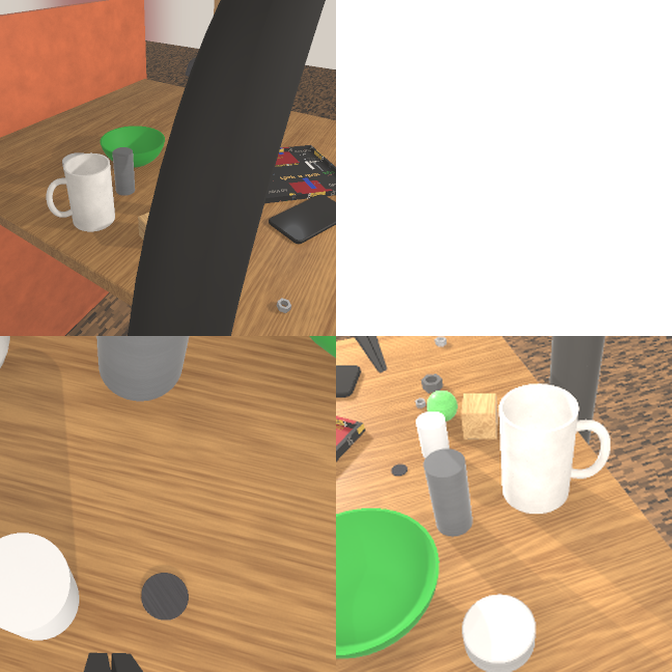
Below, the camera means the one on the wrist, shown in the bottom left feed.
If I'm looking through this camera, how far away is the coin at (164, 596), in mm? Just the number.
246
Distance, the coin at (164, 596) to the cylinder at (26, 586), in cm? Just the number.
6.8
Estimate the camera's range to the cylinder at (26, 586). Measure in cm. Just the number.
19.6
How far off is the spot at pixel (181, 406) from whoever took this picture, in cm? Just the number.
27.2
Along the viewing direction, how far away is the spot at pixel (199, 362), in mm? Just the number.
279
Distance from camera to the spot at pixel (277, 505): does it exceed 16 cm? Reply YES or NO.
YES.
